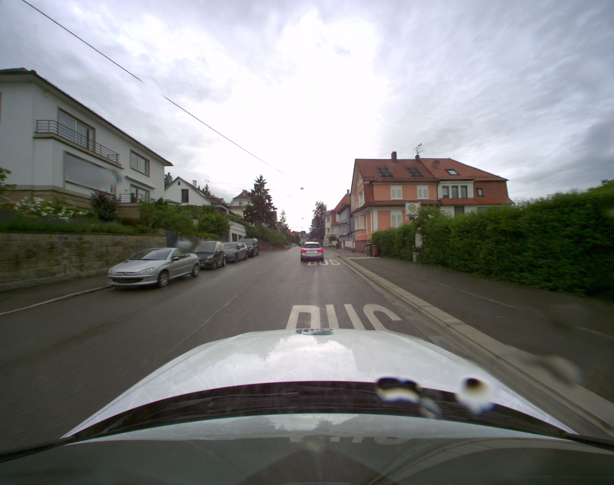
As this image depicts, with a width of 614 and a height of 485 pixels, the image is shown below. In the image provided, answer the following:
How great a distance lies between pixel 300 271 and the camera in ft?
38.2

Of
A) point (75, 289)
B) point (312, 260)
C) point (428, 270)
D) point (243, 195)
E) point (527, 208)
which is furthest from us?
point (243, 195)

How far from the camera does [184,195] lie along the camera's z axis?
3542 centimetres

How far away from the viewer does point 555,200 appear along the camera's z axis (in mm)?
5431

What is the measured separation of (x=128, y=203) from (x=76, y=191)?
5.82m

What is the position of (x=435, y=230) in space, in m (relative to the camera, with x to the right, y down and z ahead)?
(5.63, -0.46, 10.39)

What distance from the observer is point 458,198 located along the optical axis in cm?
2834

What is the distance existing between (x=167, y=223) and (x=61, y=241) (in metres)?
9.04

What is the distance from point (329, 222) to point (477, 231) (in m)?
53.3

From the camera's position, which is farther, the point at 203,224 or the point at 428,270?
the point at 203,224

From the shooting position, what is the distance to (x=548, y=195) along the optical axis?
18.4 feet

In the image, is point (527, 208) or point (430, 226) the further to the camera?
point (430, 226)

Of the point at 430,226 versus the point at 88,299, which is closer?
the point at 88,299

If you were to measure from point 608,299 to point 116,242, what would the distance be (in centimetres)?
1726

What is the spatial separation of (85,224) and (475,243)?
51.1 ft

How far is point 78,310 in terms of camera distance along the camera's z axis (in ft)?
17.6

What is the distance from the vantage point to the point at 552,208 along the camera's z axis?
5474mm

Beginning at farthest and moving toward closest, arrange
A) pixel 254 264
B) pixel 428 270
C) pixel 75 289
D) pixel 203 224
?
pixel 203 224, pixel 254 264, pixel 428 270, pixel 75 289

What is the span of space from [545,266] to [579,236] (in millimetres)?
1018

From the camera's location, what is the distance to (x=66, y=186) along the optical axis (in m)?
14.1

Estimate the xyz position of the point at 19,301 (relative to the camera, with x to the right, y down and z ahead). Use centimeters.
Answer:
(-756, 155, 595)

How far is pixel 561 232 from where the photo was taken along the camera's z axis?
527 cm

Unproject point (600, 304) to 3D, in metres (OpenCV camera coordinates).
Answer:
(5.55, 1.20, 4.42)
